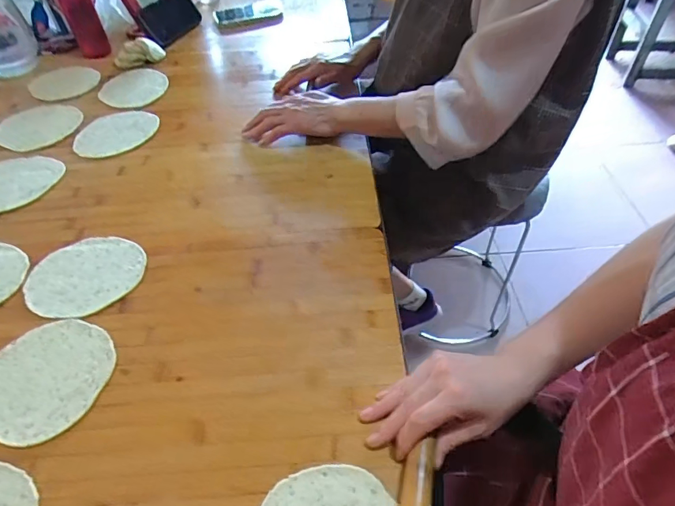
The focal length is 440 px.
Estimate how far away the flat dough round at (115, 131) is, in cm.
75.9
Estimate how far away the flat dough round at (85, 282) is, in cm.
55.0
